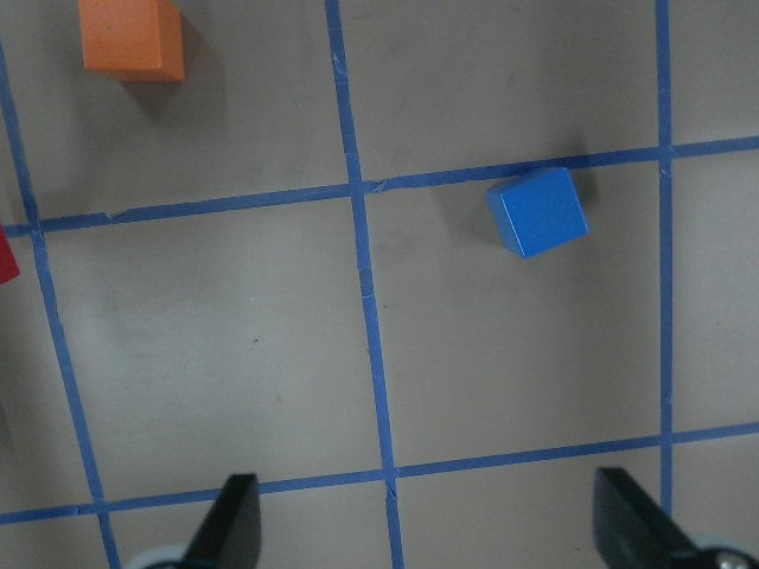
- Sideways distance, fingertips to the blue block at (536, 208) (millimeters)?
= right: 93
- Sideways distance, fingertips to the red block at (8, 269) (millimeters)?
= left: 263
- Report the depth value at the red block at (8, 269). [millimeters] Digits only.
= 368
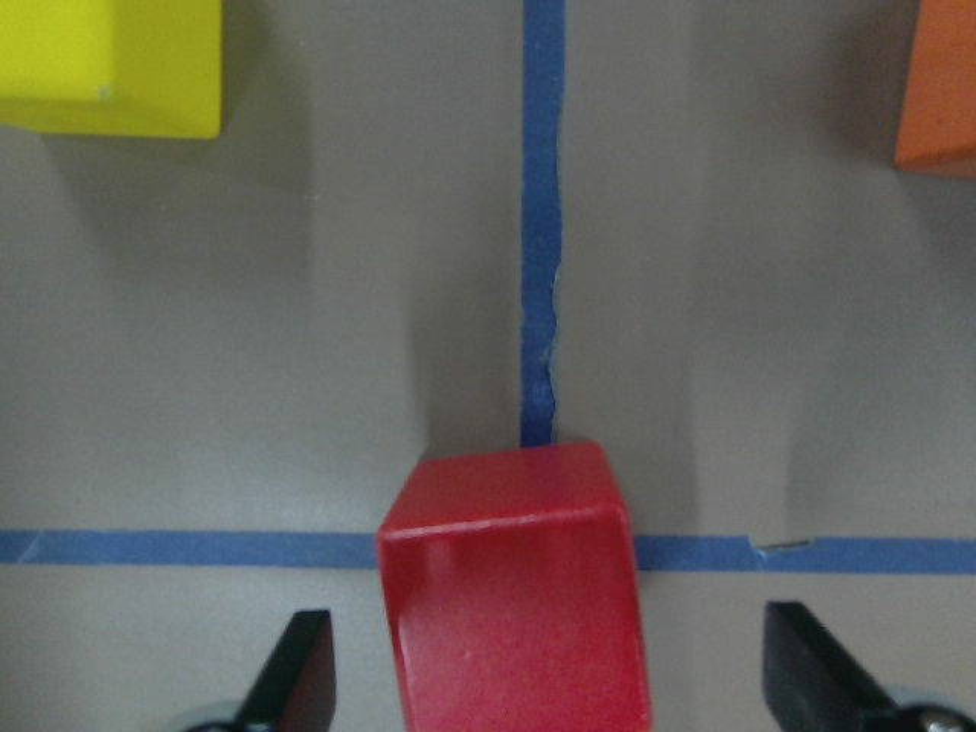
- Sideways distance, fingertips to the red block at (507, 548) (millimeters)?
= left: 9
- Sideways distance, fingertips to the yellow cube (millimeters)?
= left: 83
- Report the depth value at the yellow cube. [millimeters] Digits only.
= 126
